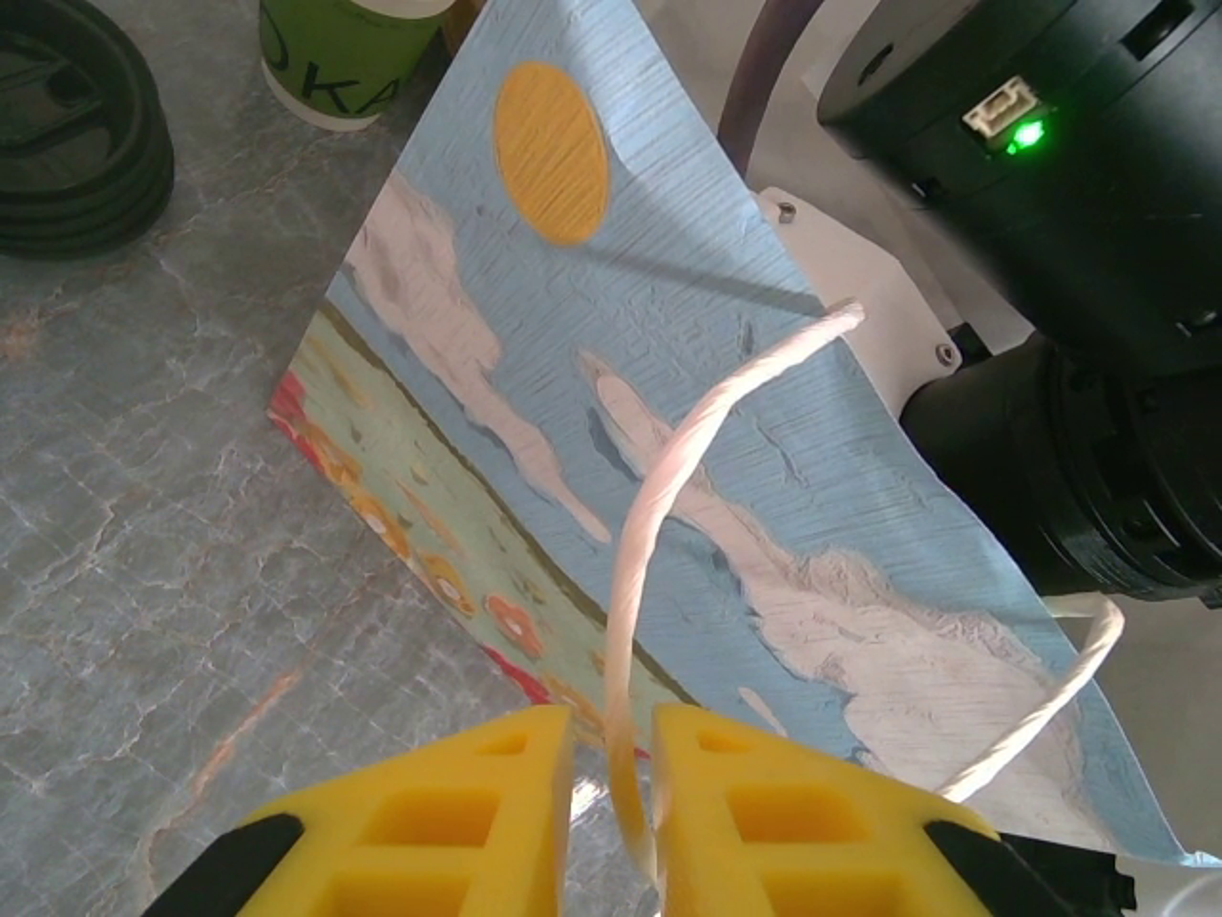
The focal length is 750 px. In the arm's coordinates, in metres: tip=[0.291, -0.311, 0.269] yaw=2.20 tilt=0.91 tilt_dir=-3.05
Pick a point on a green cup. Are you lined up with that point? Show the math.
Green cup: pixel (340, 58)
Going straight down, the gripper lands at: (271, 703)
Error right in the picture: about -0.011 m (measured in the arm's xy plane; from this camera angle, the point appears right of the landing spot)
Error up in the picture: about 0.263 m
Picture right, in the arm's axes = (cos(yaw), sin(yaw)) = (cos(2.20), sin(2.20)) = (-0.589, 0.808)
Picture up, in the arm's axes = (-sin(yaw), cos(yaw)) = (-0.808, -0.589)
Move = error right * picture right + error up * picture up = -0.011 * (-0.589, 0.808) + 0.263 * (-0.808, -0.589) = (-0.206, -0.164) m
Target = tip + move = (0.291, -0.311) + (-0.206, -0.164) = (0.085, -0.475) m
Distance to move = sqrt((-0.206)^2 + (-0.164)^2) = 0.263 m
Lined up (within 0.02 m)? 0.263 >= 0.02, so no
